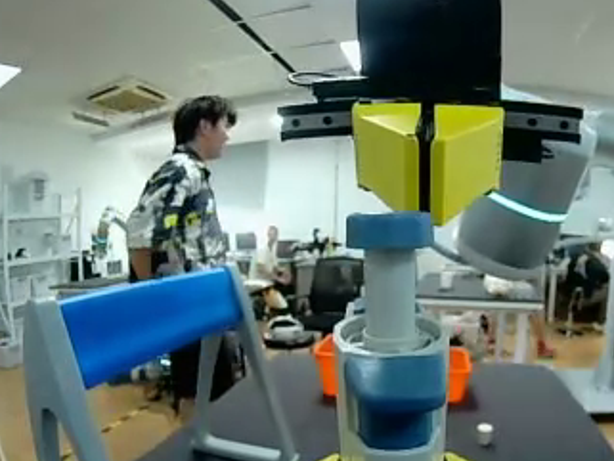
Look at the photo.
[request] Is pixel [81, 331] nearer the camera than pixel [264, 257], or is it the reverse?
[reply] pixel [81, 331]
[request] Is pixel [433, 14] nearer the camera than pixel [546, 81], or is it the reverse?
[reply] pixel [433, 14]
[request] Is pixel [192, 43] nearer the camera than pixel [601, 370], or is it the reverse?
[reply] pixel [601, 370]
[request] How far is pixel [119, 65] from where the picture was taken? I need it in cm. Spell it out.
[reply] three hundred seventeen centimetres
